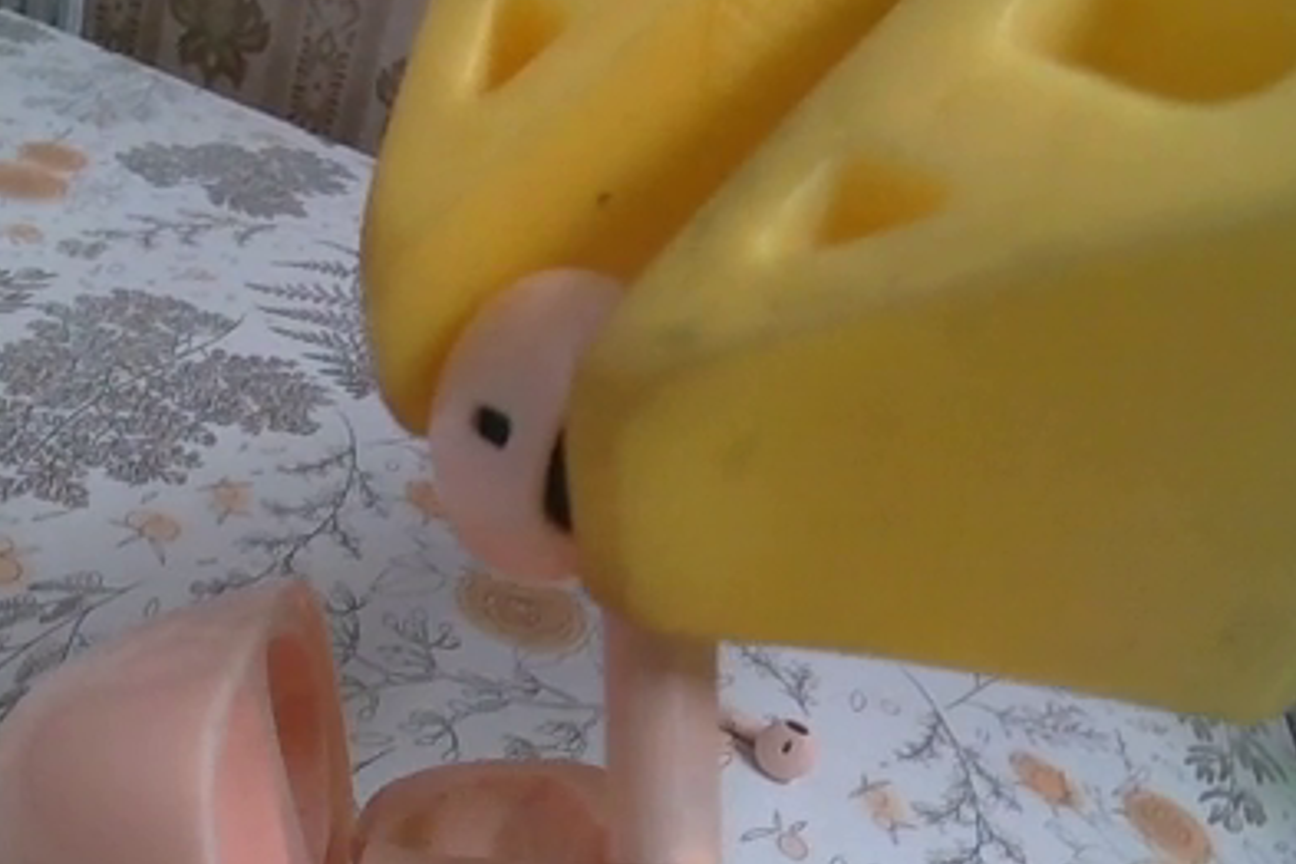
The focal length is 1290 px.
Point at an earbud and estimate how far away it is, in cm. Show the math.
Pixel: (496, 436)
Opposite edges: (491, 568), (536, 274)
Size in the image = √((536 - 491)² + (568 - 274)²) = 297 px
Physical size ≈ 1.4 cm
Distance = focal length · physical size / size in the image = 1290 · 1.4 / 297 = 6.1 cm
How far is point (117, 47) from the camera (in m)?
0.80
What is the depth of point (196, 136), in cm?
64.2
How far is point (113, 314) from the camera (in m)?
0.45
